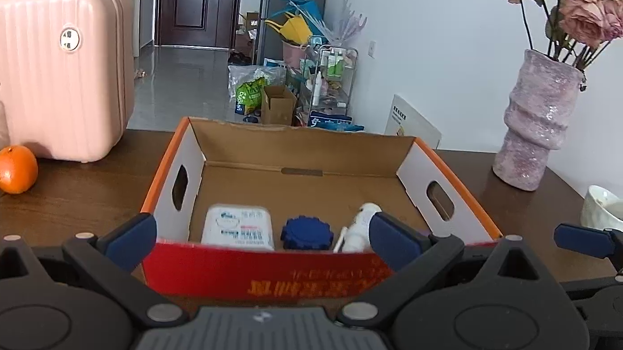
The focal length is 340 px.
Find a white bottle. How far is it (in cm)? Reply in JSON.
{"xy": [357, 229], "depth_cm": 31.8}
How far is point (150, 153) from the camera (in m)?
0.463
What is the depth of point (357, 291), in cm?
25.7
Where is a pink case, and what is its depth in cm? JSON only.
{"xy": [38, 72], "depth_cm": 33.4}
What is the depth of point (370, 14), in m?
1.763
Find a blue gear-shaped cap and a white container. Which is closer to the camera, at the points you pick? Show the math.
Blue gear-shaped cap: pixel (305, 234), depth ≈ 32.3 cm
White container: pixel (238, 227), depth ≈ 28.5 cm
Comparison: 28.5 < 32.3
Answer: white container
